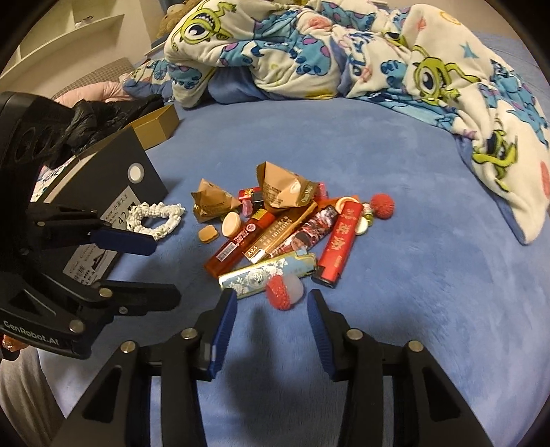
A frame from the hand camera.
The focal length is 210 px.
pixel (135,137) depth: 21 centimetres
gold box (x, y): (158,120)
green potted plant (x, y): green potted plant not visible
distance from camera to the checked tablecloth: not in this picture
